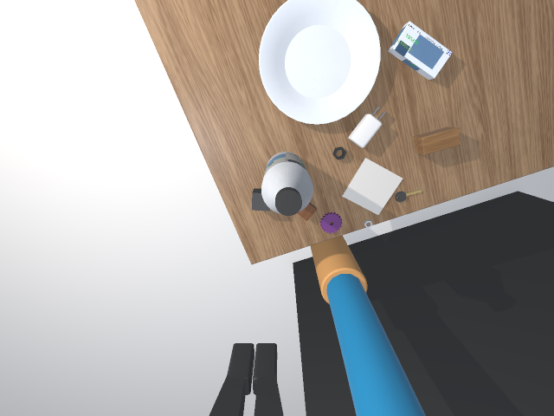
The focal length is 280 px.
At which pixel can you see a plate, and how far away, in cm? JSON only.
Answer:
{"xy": [319, 59], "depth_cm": 43.1}

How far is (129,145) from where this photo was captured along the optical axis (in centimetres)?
109.2

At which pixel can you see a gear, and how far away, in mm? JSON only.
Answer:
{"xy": [328, 220], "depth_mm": 509}

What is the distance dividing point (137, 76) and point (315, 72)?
0.85 m

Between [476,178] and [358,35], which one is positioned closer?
[358,35]

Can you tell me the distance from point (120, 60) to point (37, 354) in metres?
1.50

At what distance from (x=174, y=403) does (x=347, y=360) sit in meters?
1.58

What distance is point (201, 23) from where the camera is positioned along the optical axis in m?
0.42

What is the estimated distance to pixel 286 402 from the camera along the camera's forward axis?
1505 millimetres

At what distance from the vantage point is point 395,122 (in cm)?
46.3

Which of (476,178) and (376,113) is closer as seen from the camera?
(376,113)

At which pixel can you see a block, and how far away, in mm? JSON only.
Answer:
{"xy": [258, 201], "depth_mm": 475}

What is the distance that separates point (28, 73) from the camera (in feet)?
3.33

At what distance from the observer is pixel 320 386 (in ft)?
2.15

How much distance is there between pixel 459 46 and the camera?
1.403 ft

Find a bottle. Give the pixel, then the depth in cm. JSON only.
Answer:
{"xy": [286, 180], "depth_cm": 33.2}

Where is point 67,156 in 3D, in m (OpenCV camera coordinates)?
(-0.833, -0.204, 1.108)

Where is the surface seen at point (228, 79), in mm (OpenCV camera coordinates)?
(-77, -205, 445)

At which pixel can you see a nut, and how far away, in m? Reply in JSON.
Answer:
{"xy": [343, 154], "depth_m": 0.472}

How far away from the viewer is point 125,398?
1507mm

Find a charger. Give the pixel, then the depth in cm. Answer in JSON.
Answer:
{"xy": [365, 129], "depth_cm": 44.3}

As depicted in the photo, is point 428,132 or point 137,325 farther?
point 137,325

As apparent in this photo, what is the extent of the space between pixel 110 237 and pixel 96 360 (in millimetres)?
718
